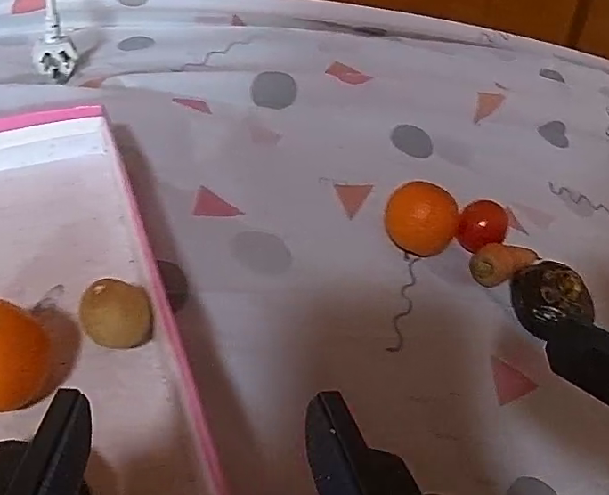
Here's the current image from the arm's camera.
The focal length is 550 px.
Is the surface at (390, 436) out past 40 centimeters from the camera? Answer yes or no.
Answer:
no
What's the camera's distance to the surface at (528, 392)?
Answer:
22.7 centimeters
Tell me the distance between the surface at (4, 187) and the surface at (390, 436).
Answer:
22.1 centimeters
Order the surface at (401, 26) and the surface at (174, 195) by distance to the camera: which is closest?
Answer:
the surface at (174, 195)
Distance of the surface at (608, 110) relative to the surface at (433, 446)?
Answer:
35.0 centimeters
